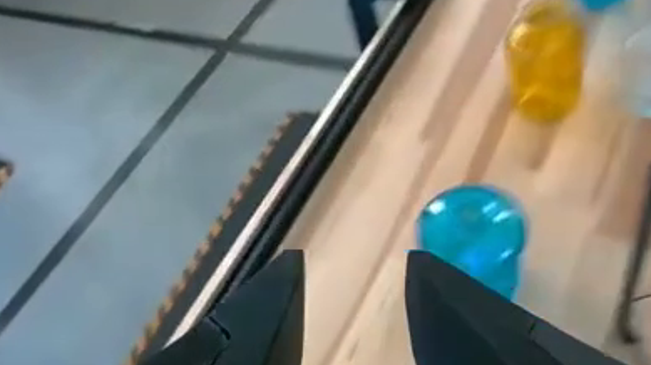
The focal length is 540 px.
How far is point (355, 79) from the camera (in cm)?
57.4
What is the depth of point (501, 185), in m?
0.457
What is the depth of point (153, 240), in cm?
174.6
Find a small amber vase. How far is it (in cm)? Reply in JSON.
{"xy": [546, 35], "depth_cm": 42.9}
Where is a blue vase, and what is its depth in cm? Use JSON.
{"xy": [471, 220], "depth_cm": 34.1}
